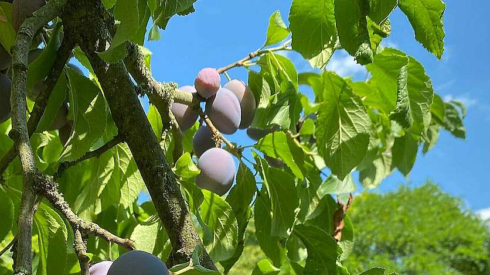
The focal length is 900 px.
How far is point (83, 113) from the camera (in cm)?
56.1
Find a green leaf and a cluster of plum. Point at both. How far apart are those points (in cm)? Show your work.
Green leaf: pixel (341, 126), depth: about 72.5 cm
Cluster of plum: pixel (223, 117), depth: about 69.7 cm
Gap across the image: about 9.4 cm
Depth gap = 72.5 - 69.7 = 2.8 cm
Total distance = sqrt(gap across the image^2 + depth gap^2) = sqrt(9.4^2 + 2.8^2) = 9.8 cm
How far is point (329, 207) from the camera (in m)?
0.891
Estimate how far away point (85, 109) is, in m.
0.563
